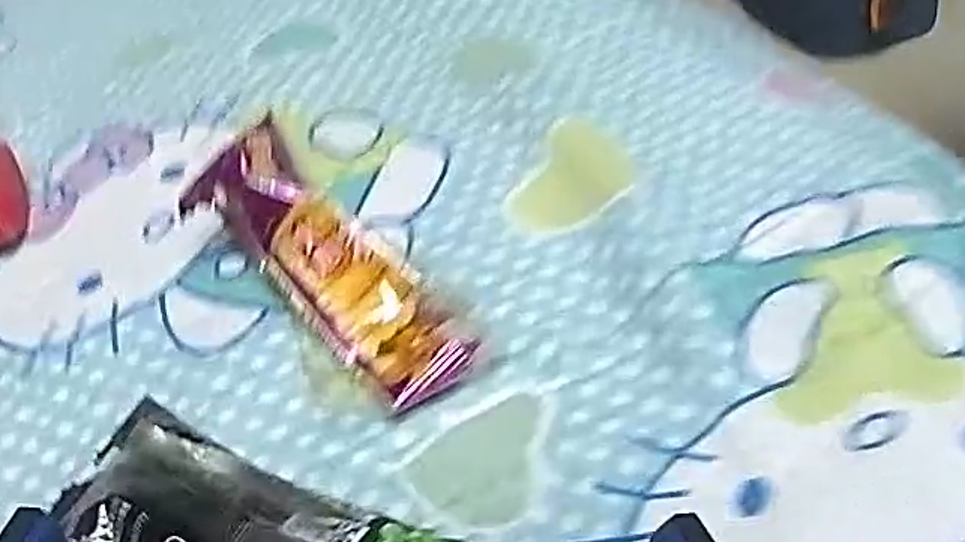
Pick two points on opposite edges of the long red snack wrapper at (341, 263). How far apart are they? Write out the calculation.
Physical span ≈ 2.2 cm
Opposite edges: (295, 307), (371, 236)
Apparent span = √((371 − 295)² + (307 − 236)²) = 104 px
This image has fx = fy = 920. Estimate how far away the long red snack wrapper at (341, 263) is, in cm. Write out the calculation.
Depth = focal length × physical span ÷ apparent span = 920 × 2.2 ÷ 104 = 19.5 cm
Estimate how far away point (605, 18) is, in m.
0.26
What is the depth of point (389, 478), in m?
0.17
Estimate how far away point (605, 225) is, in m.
0.20
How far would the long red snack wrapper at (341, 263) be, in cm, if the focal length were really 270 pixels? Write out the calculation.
Depth = focal length × physical span ÷ apparent span = 270 × 2.2 ÷ 104 = 5.7 cm
